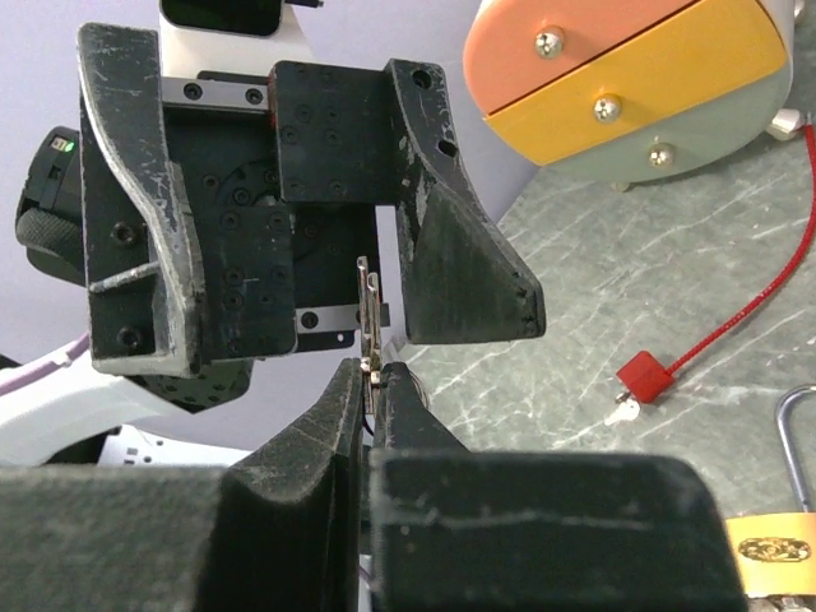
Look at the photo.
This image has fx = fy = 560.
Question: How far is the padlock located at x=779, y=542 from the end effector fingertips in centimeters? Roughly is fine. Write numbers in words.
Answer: Thirty-two centimetres.

